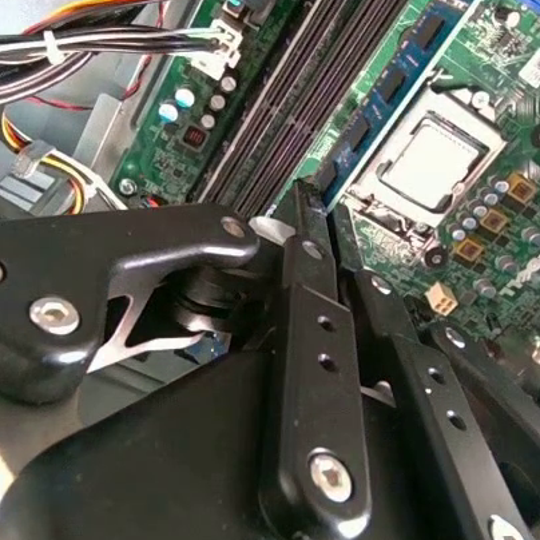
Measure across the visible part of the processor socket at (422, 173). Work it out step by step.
Physical span: about 5.6 cm
Endpoints: (393, 213), (471, 108)
Apparent span = sqrt((471 - 393)^2 + (213 - 108)^2) = 131 px
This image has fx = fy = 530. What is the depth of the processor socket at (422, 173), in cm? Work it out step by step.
Distance = focal length * physical span / apparent span = 530 * 5.6 / 131 = 22.7 cm
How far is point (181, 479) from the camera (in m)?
0.065
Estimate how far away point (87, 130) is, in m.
0.236
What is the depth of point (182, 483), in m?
0.064
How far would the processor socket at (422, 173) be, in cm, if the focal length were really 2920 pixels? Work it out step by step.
Distance = focal length * physical span / apparent span = 2920 * 5.6 / 131 = 124.8 cm
